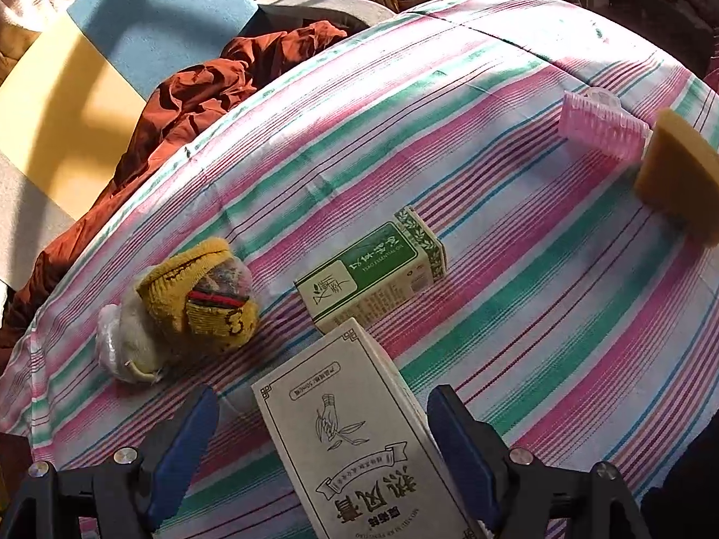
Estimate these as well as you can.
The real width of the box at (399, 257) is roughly 0.039m.
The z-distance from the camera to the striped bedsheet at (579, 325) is 0.128m.
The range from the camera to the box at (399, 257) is 0.150m.
